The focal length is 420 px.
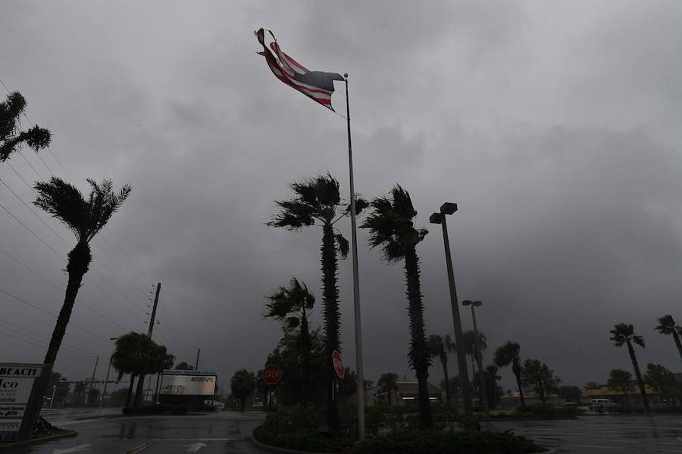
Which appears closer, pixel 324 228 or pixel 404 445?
pixel 404 445

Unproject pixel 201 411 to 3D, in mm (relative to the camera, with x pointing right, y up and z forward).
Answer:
(-18353, -24260, 54875)

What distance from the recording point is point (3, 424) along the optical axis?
1454cm

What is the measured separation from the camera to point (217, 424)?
2755 centimetres

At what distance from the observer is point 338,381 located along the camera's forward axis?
63.5 feet

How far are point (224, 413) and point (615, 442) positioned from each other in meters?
45.2

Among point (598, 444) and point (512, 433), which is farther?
point (598, 444)

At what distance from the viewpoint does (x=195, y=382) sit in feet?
177

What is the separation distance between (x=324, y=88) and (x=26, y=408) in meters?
15.7

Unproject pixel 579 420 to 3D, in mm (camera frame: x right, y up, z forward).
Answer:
(19146, -15580, 33500)

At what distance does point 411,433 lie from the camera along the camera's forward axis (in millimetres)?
11391

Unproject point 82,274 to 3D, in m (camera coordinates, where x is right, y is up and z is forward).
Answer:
(-12.14, -2.22, 19.62)

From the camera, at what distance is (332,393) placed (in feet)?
48.6

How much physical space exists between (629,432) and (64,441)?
83.4 feet

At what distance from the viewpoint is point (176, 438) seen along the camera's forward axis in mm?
17922

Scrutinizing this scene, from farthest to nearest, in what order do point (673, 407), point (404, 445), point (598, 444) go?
point (673, 407) > point (598, 444) > point (404, 445)

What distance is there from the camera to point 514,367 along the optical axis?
200ft

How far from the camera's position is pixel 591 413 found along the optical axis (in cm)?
4962

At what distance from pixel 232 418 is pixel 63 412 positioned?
26685 millimetres

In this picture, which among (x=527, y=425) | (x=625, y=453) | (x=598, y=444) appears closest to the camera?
(x=625, y=453)

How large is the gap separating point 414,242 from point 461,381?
5.19 metres

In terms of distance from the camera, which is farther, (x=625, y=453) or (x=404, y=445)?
(x=625, y=453)

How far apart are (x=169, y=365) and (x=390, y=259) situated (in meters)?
73.8
